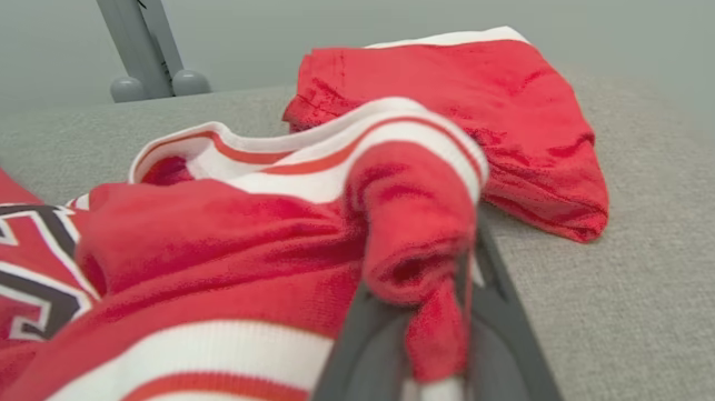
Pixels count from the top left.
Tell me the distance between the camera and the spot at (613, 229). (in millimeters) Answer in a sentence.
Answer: I'd estimate 239 millimeters.
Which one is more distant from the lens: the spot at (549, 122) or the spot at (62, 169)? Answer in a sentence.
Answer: It's the spot at (62, 169).
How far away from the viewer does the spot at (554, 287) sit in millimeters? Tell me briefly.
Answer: Close to 217 millimeters.
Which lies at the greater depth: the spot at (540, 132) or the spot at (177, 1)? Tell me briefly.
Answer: The spot at (177, 1), by depth.
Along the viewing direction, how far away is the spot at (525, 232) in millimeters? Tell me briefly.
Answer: Depth: 240 millimeters.
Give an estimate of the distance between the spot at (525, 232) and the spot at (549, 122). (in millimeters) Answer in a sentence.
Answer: That's roughly 60 millimeters.
